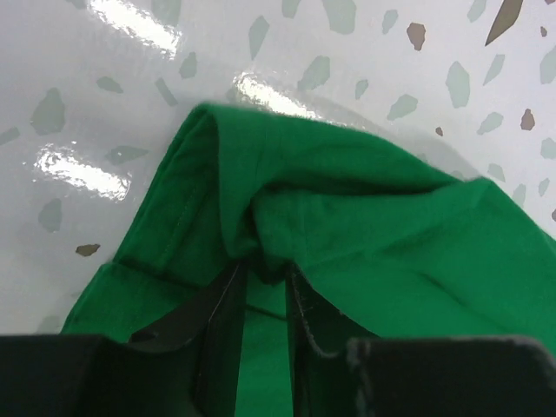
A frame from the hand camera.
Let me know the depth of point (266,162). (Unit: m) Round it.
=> roughly 0.13 m
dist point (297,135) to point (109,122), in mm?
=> roughly 70 mm
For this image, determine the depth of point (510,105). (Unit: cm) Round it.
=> roughly 16 cm
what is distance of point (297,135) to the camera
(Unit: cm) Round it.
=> roughly 13 cm
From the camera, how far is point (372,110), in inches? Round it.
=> roughly 6 in
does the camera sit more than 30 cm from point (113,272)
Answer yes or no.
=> no
